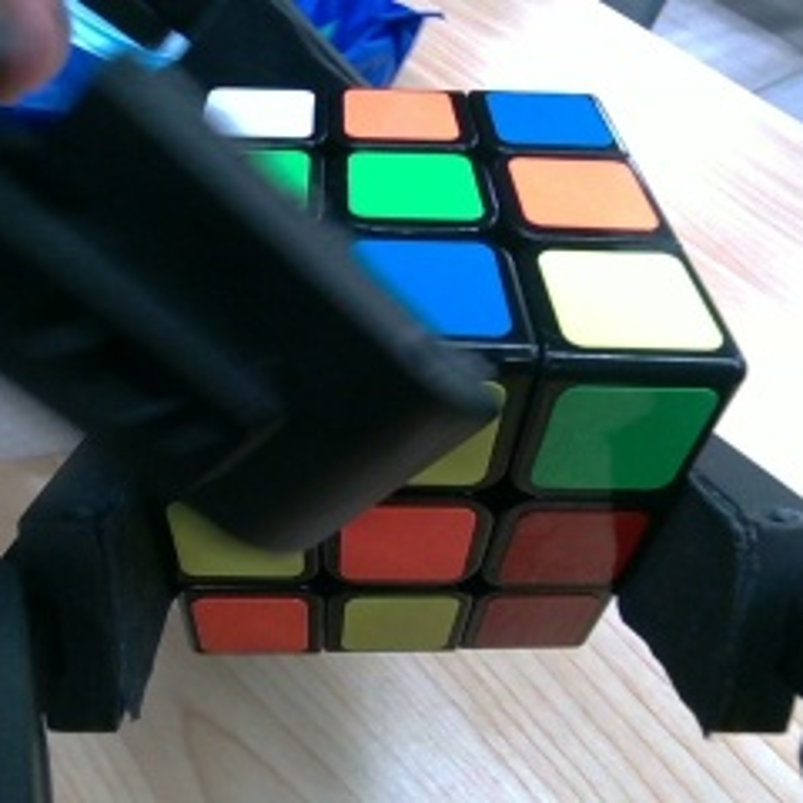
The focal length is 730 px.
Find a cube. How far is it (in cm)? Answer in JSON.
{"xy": [557, 302], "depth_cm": 6.6}
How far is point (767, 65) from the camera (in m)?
2.51
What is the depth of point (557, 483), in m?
0.07
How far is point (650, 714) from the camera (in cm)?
16.6
